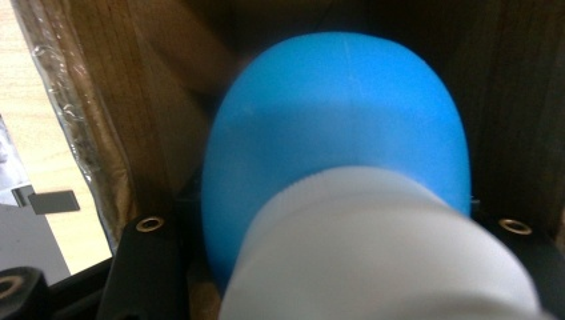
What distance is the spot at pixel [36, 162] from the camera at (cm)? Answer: 25.9 centimetres
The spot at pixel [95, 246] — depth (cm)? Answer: 28.9 centimetres
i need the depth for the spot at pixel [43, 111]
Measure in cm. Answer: 24.1 centimetres
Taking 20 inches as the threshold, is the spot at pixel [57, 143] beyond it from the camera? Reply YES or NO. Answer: NO
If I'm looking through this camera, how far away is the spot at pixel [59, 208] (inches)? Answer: 10.9 inches
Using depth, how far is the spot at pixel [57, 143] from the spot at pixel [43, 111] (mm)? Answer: 29 millimetres
